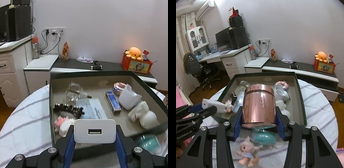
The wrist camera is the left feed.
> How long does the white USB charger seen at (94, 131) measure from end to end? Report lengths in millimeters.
38 mm
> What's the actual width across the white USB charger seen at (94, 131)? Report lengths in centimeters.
2.2 cm
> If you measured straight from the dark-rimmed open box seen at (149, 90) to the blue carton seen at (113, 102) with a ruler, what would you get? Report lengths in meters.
0.117 m
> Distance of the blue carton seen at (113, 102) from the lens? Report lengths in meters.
0.297 m
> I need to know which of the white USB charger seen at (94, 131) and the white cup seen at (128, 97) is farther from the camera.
The white cup
